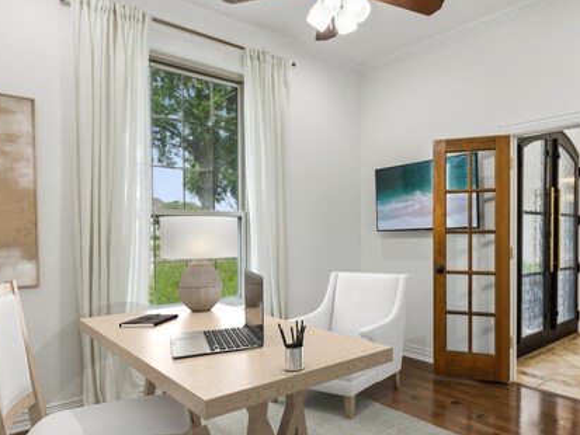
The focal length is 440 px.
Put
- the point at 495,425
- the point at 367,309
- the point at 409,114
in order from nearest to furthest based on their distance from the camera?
the point at 495,425 < the point at 367,309 < the point at 409,114

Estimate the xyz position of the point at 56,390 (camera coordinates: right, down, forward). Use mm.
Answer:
(-1491, 1117, 2943)

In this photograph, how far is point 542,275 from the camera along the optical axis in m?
4.62

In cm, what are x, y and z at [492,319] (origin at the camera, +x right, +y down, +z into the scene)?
(170, 85, 360)

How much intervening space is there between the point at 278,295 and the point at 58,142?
204cm

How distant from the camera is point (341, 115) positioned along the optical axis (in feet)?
15.1

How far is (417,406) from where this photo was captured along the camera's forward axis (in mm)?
3034

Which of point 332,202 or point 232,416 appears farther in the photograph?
point 332,202

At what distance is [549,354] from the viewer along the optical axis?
4253 mm

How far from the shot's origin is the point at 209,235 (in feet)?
8.51

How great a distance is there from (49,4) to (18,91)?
2.02ft

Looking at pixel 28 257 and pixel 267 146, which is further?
pixel 267 146

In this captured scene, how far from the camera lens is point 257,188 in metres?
3.82

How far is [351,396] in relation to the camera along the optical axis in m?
2.85

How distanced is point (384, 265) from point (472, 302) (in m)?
1.02

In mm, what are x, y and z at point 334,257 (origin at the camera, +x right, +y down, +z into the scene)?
(469, 410, 4505)

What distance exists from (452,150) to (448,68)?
842 millimetres

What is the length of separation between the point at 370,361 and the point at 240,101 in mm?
2888

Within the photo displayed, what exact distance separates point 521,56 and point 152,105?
2944mm

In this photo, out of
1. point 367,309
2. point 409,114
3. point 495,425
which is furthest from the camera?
point 409,114

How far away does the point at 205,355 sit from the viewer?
1.67 metres

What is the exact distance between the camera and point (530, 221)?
448 centimetres

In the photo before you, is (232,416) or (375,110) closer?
(232,416)
